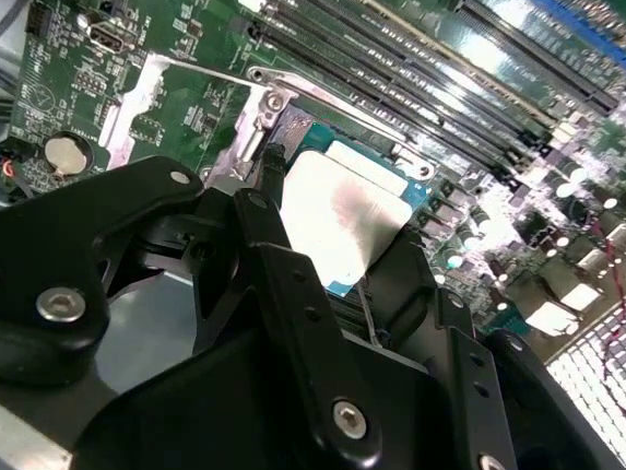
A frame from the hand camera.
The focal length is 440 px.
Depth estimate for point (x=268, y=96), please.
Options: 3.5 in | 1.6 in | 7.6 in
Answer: 7.6 in
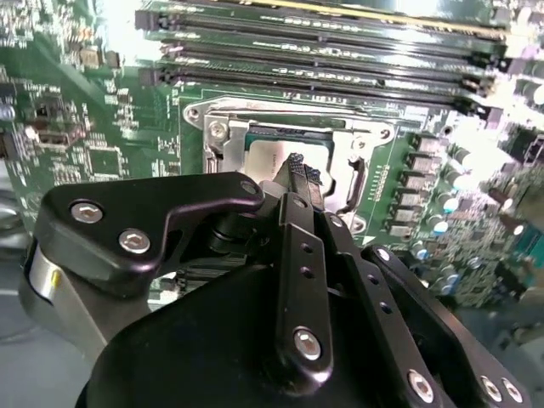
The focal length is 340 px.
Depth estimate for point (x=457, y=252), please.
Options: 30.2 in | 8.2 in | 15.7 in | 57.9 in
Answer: 8.2 in
